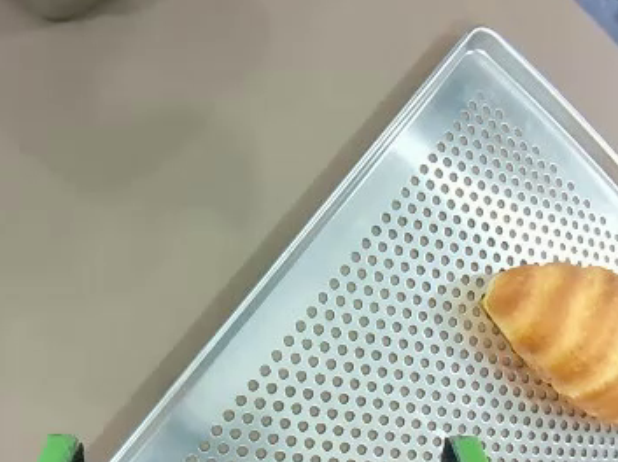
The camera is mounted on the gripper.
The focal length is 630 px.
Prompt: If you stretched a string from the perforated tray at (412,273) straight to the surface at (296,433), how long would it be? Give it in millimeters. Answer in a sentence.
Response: As the crow flies, the perforated tray at (412,273) to the surface at (296,433) is 89 mm.

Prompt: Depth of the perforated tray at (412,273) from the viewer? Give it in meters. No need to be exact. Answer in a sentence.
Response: In this image, the depth of the perforated tray at (412,273) is roughly 0.29 m.

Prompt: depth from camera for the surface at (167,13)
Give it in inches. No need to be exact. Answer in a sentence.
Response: The surface at (167,13) is at a depth of 11 in.

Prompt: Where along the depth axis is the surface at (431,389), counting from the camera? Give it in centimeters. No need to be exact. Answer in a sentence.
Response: The camera sees the surface at (431,389) at a depth of 28 cm.

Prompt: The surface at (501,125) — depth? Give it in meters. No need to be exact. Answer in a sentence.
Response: The surface at (501,125) has a depth from the camera of 0.32 m.

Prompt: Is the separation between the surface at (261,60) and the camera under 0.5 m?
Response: yes

